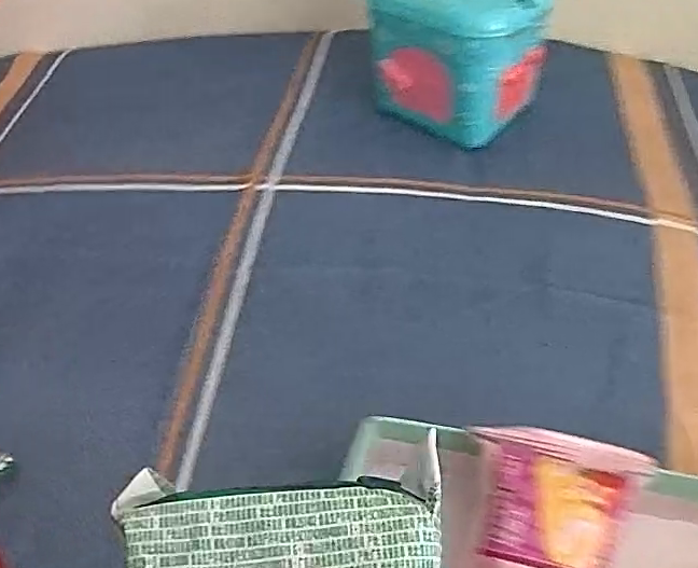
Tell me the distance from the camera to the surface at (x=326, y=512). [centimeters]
11.0 cm
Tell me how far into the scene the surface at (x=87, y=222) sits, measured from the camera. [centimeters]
33.2 cm
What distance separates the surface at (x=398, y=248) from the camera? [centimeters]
30.6 cm
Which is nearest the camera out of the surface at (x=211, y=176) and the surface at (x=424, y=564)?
the surface at (x=424, y=564)
